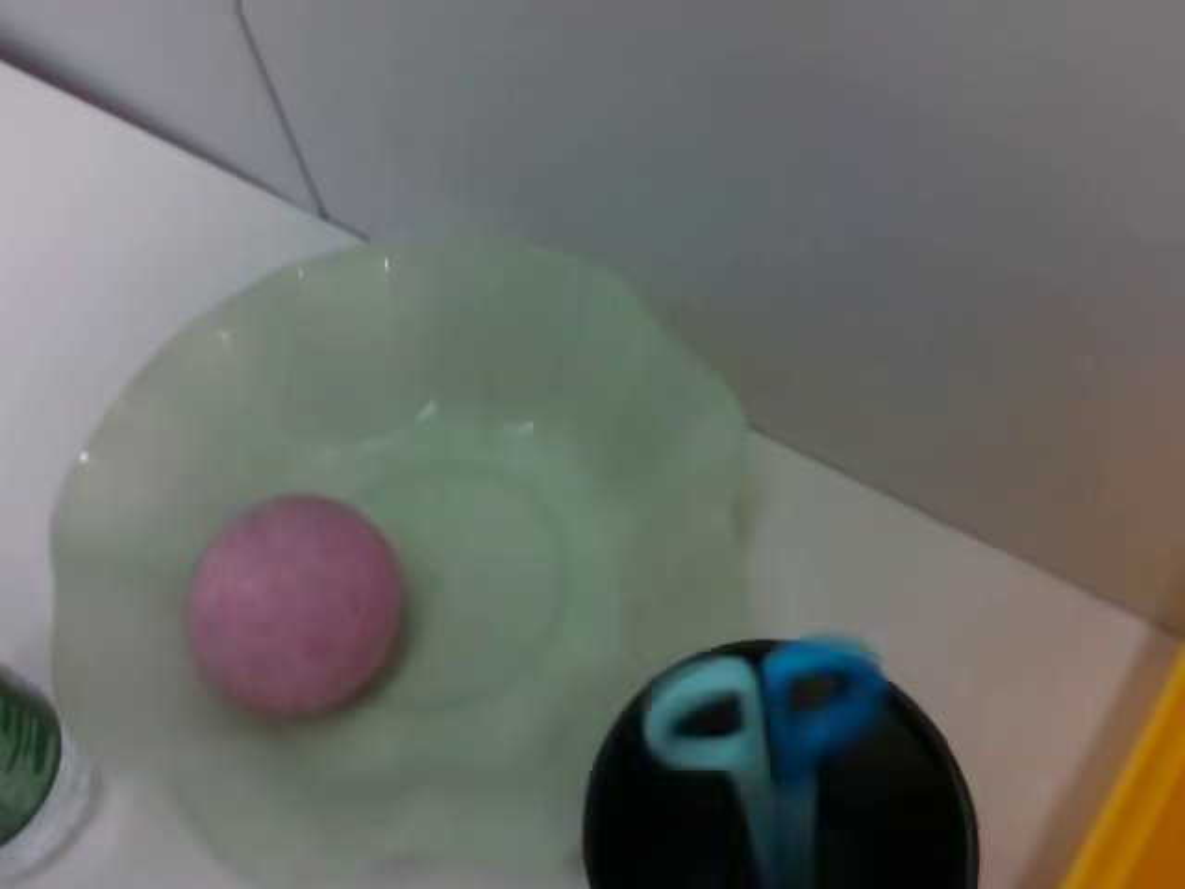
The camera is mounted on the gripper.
Measured across, the pink peach comes to 64 millimeters.
Seen from the camera, the pale green fruit plate lies at a depth of 379 millimeters.
A straight line from the pale green fruit plate at pixel (613, 369) to the pink peach at pixel (293, 602) would be 129 millimeters long.
